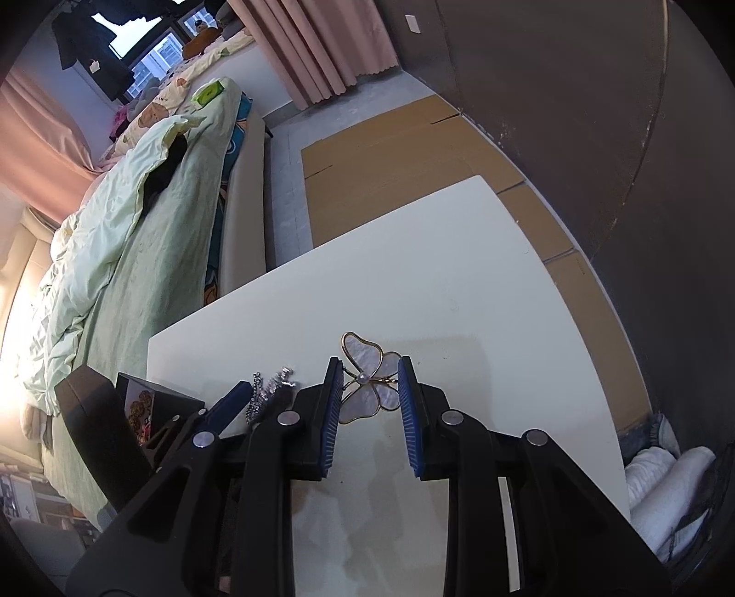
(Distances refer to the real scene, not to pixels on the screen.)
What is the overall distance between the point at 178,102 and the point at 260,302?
1.656 meters

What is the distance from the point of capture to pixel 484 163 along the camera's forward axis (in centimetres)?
78.3

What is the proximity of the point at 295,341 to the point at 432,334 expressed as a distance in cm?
10.9

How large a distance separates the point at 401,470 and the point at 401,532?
47mm

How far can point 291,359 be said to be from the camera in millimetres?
217

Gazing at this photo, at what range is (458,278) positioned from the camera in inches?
7.57

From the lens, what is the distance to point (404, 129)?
98.3cm

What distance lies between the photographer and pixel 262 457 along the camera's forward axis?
0.060 m

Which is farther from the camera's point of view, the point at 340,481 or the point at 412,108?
the point at 412,108

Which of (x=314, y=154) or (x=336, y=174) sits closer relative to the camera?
(x=336, y=174)

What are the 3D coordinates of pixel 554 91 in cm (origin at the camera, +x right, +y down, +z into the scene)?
(39.3, -42.7, 37.9)

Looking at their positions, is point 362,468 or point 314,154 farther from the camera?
point 314,154

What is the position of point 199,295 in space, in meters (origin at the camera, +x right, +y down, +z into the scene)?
(-0.316, 0.002, 0.462)

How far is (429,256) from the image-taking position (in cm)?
20.8

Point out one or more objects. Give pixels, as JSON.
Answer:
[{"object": "silver necklace", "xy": [271, 391]}]

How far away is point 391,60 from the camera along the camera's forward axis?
3.741 feet

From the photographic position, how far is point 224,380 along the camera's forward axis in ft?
0.764

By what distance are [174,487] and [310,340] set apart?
17.1 cm
